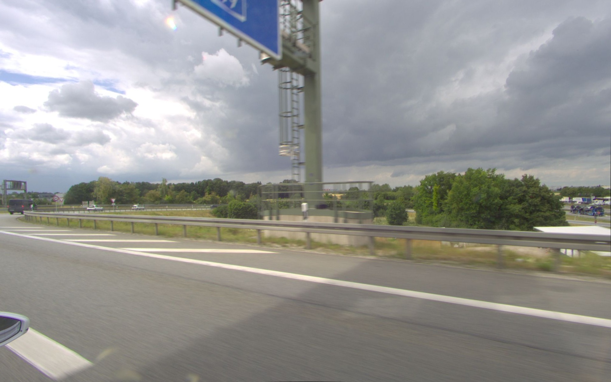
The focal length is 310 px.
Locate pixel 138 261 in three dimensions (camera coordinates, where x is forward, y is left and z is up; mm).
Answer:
(7533, 4027, -1508)

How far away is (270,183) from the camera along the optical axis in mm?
12247

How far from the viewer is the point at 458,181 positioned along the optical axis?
79.6 metres

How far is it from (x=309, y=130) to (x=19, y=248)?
1003cm

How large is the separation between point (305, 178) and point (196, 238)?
4.77 metres

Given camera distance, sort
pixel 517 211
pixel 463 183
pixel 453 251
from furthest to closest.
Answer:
pixel 463 183, pixel 517 211, pixel 453 251

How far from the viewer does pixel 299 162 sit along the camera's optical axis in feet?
40.1

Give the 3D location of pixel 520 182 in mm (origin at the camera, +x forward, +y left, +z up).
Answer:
(77424, -53071, 3416)

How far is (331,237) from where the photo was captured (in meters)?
11.0

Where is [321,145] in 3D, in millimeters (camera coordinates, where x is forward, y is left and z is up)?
(12008, -590, 1907)

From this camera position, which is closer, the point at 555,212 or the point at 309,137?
the point at 309,137

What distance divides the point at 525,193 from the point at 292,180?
272 feet

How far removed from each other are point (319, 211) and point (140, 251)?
580 centimetres

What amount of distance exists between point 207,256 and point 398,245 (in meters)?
6.81

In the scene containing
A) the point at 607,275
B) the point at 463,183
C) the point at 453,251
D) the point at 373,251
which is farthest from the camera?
the point at 463,183

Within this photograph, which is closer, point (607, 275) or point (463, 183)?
point (607, 275)

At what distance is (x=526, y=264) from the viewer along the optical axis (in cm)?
788

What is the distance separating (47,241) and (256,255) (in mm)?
8460

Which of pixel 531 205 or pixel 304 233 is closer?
pixel 304 233

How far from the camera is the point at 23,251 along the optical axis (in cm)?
893

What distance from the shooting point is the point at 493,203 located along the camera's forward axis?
74084 millimetres

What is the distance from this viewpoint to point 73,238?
12024mm

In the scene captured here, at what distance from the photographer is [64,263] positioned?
730 centimetres
